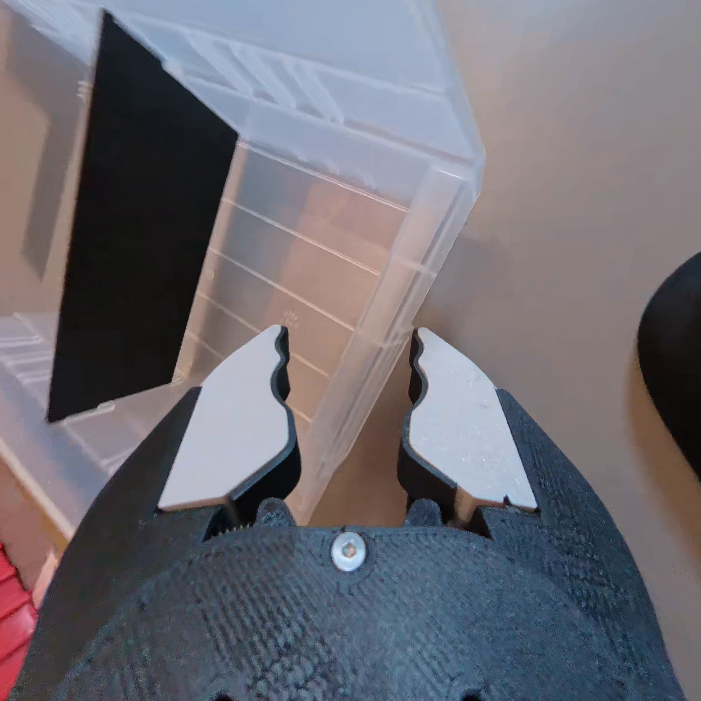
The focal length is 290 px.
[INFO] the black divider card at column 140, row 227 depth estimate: 15.8 cm.
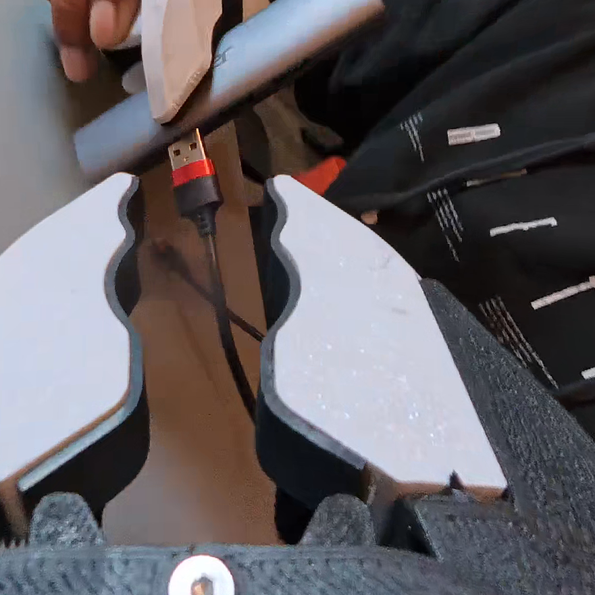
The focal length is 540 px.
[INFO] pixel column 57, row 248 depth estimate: 9.4 cm.
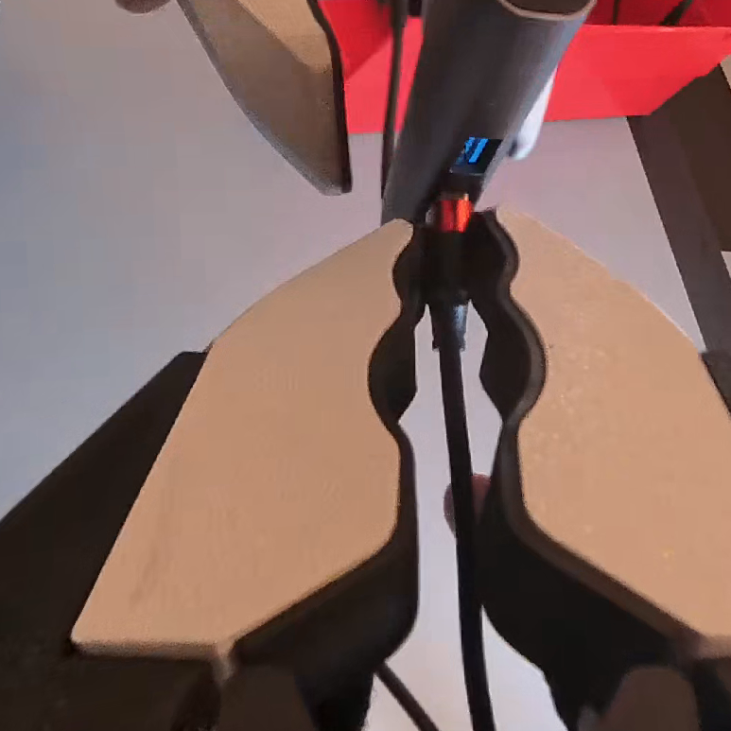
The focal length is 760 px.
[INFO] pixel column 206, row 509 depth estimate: 8.0 cm.
